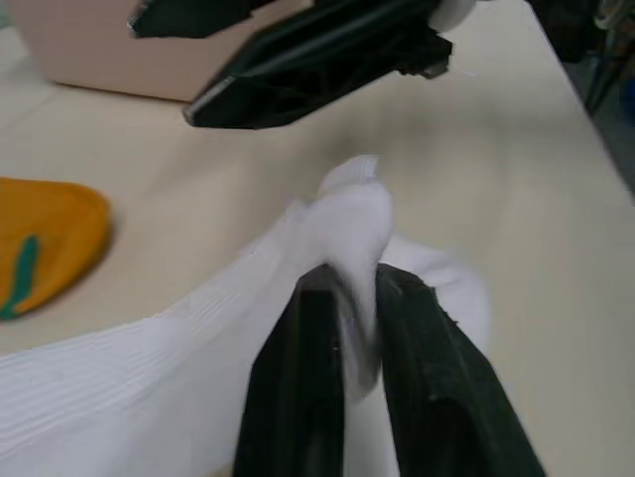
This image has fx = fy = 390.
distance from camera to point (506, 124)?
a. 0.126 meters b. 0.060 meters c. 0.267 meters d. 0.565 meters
c
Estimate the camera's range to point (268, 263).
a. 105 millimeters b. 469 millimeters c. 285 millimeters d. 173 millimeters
d
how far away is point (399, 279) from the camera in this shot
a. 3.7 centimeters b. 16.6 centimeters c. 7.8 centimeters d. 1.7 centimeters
c
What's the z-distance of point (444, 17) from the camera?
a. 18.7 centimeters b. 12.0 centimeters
b
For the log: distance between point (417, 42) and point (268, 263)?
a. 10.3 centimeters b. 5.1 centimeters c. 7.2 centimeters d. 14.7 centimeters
a
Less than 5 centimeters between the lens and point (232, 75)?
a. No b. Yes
a
